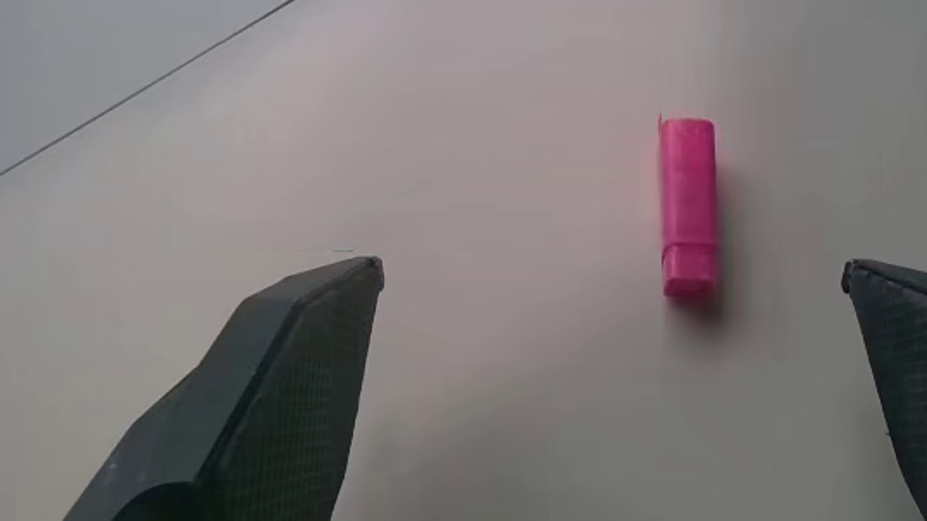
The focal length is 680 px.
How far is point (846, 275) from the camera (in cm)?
10.4
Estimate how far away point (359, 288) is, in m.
0.092
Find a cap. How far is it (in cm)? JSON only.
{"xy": [690, 202], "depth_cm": 12.0}
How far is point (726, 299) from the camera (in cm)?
12.5
